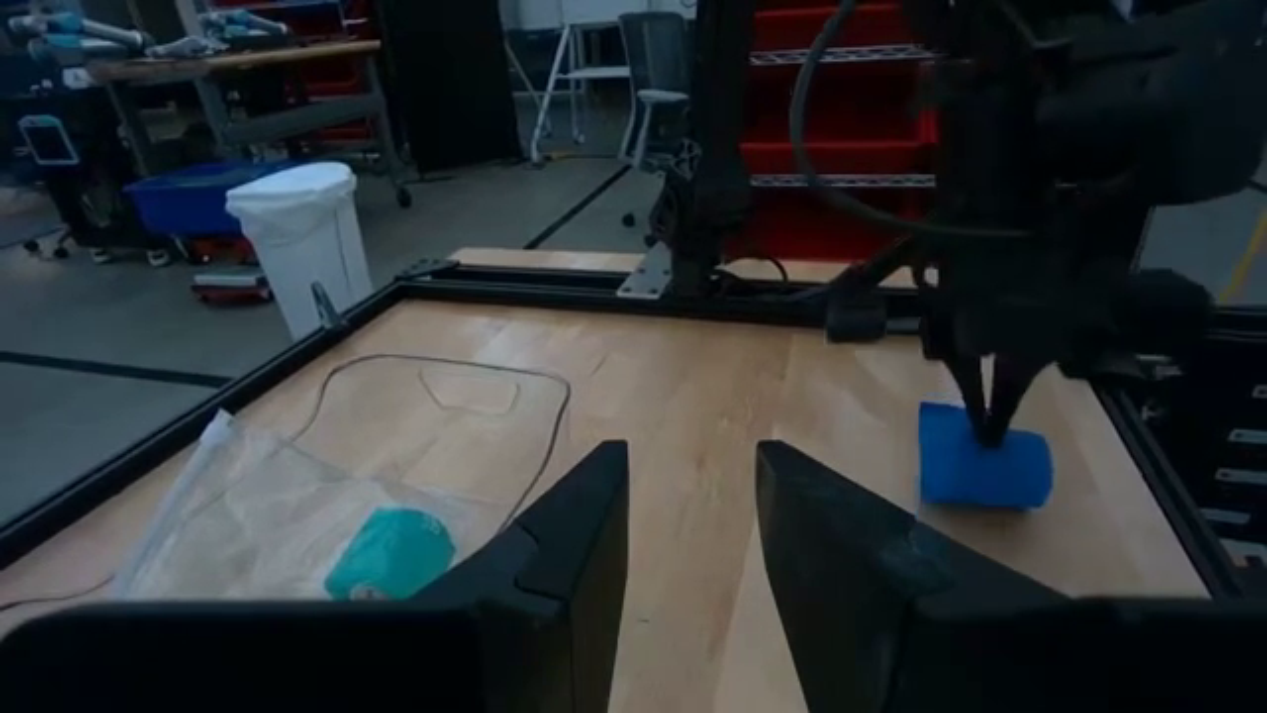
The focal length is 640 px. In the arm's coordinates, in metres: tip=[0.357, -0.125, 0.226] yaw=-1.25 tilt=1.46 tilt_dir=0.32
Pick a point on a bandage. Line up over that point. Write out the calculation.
Bandage: at (982, 456)
Spot straight below the gripper: below the picture
Gap right in the picture ≈ 0.205 m
Gap up in the picture ≈ 0.247 m
Picture right, in the arm's axes = (cos(yaw), sin(yaw)) = (cos(-1.25), sin(-1.25)) = (0.315, -0.949)
Picture up, in the arm's axes = (-sin(yaw), cos(yaw)) = (0.949, 0.315)
Move = gap right * picture right + gap up * picture up = 0.205 * (0.315, -0.949) + 0.247 * (0.949, 0.315) = (0.299, -0.117) m
Target = tip + move = (0.357, -0.125) + (0.299, -0.117) = (0.656, -0.242) m
Length of the move = sqrt(0.299^2 + (-0.117)^2) = 0.321 m
Lined up already (within 0.02 m)? 0.321 >= 0.02, so no
